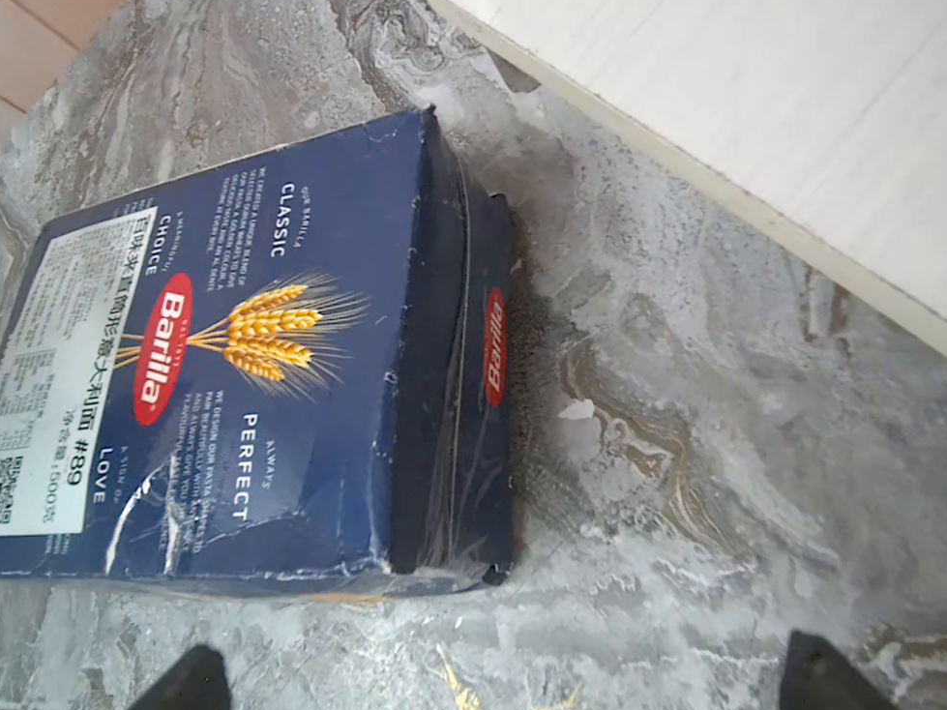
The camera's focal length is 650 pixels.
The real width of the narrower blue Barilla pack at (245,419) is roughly 142 millimeters.
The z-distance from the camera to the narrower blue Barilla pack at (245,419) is 202 millimeters.
